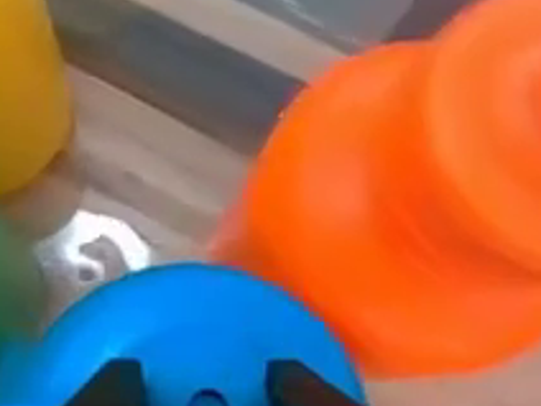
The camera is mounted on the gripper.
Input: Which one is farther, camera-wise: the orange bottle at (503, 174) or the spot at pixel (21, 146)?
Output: The spot at pixel (21, 146)
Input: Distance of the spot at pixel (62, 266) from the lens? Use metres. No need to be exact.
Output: 0.30m
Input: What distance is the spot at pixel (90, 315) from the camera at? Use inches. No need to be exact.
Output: 4in
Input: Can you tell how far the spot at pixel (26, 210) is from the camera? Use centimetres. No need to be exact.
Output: 30cm
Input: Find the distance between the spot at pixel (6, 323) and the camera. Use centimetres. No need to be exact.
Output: 21cm
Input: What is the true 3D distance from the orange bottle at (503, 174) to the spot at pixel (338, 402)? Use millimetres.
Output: 66mm
